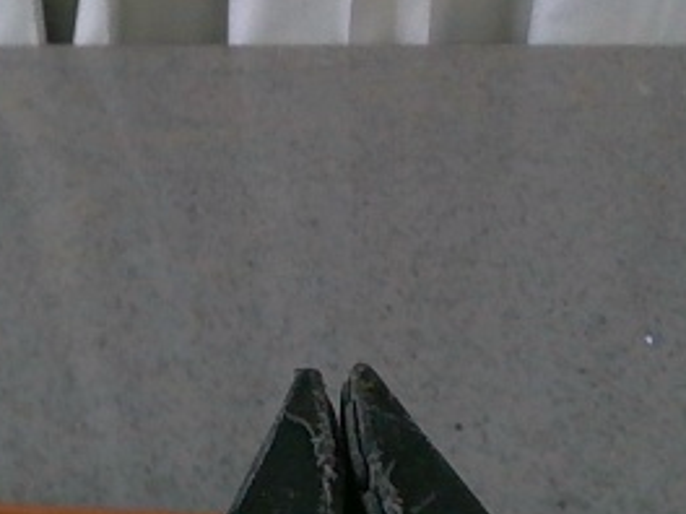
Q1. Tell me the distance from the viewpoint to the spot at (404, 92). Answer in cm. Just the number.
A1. 60.5

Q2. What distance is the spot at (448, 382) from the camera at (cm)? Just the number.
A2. 43.4

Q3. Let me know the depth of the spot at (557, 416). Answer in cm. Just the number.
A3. 42.4

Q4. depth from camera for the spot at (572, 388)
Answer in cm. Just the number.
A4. 43.5

